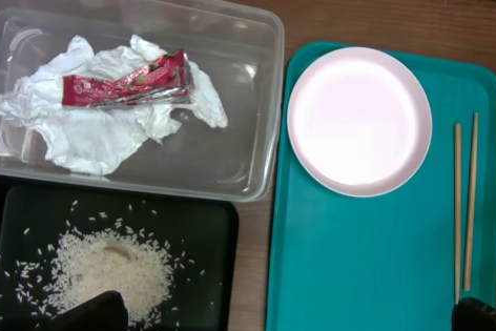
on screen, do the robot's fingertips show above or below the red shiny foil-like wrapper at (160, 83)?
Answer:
Below.
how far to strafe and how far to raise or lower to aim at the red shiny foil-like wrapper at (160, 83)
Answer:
Left by 5.5 inches and up by 0.6 inches.
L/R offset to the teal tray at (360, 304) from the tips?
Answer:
Right by 3.5 inches.
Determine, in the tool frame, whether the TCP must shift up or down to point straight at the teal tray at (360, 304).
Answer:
Down.
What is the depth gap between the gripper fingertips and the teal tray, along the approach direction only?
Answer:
10.1 inches.
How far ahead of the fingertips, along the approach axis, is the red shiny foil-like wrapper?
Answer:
12.0 inches.
